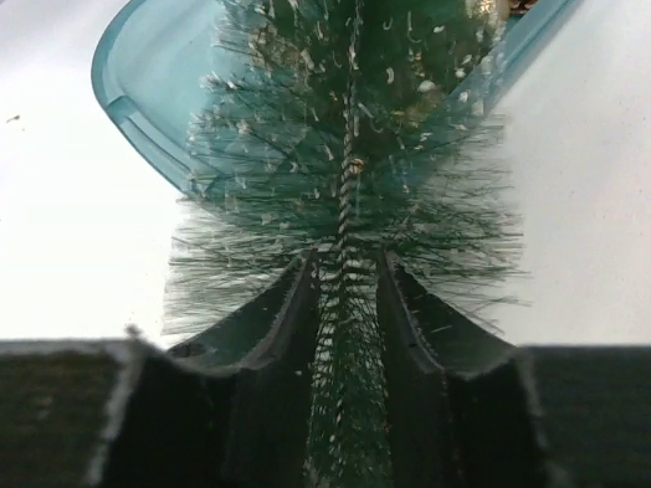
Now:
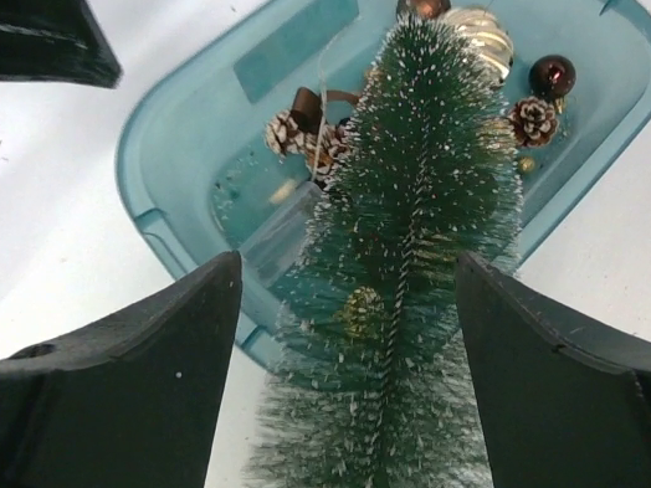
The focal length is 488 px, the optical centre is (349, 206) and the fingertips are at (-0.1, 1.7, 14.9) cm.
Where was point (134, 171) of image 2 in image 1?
[108, 70]
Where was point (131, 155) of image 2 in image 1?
[105, 59]
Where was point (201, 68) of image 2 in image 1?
out of view
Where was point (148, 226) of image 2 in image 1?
[119, 111]
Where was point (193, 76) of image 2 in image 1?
out of view
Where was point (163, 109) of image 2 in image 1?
[137, 21]
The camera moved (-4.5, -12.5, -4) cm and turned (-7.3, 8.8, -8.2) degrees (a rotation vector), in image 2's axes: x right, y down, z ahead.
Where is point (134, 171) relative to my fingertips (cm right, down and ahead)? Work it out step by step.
Same point in image 1: (108, 70)
Lens distortion: small
Corrected for the turn = (108, 70) rotated by (7.3, -8.8, 8.2) degrees = (21, -61)
Shift in y = -61 - 171 = -232 px
Pixels from centre = -61 - 206 = -267 px
Depth = (focal length · move down - pixels from centre · move ahead) / shift = (488 · (-12.5) - (-267) · (-4)) / (-232) = (-6100 - 1068) / (-232) = -7168 / (-232) = 30.9 cm
Right of the camera = (x - centre x) · depth / focal length = (134 - 349) · 30.9 / 488 = -13.6 cm
Down from the camera = (y - centre y) · depth / focal length = (171 - 206) · 30.9 / 488 = -2.2 cm
Offset = (right, down, depth) - fingertips = (-13.6, -2.2, 30.9) - (-0.1, 1.7, 14.9) = (-13.5, -3.9, 16.0) cm
Between the fingers? no
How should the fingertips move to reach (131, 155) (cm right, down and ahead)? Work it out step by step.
Same point in image 1: (105, 59)
Lens distortion: small
Corrected for the turn = (105, 59) rotated by (7.3, -8.8, 8.2) degrees = (18, -75)
Shift in y = -75 - 155 = -230 px
Pixels from centre = -75 - 206 = -281 px
Depth = (focal length · move down - pixels from centre · move ahead) / shift = (488 · (-12.5) - (-281) · (-4)) / (-230) = (-6100 - 1124) / (-230) = -7224 / (-230) = 31.4 cm
Right of the camera ≈ -14.2 cm
Down from the camera ≈ -3.3 cm
Offset = (right, down, depth) - fingertips = (-14.2, -3.3, 31.4) - (-0.1, 1.7, 14.9) = (-14.1, -5.0, 16.5) cm
Between the fingers? no
